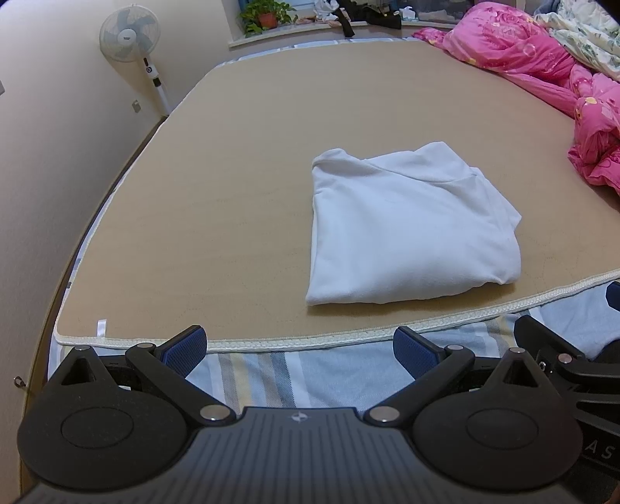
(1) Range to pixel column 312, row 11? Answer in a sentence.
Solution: Its depth is about 155.4 centimetres.
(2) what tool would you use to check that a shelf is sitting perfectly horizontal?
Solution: a spirit level
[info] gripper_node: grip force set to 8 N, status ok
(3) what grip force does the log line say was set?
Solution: 8 N
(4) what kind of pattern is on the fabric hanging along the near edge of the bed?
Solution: it has stripes running up and down it.
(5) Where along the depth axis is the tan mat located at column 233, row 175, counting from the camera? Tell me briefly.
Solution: 52.6 centimetres.
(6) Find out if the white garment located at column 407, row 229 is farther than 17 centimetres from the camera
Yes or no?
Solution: Yes.
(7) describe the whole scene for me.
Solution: a robot gripper is in front of a bed-like surface covered with a tan mat, and a folded white cloth lies on it. bright pink bedding is bunched up on the right. a white fan stands in the far left corner, and a plant sits on the ledge at the back.
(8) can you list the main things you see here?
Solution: fan, potted plant, folded white cloth, tan mat, pink bedding, gripper
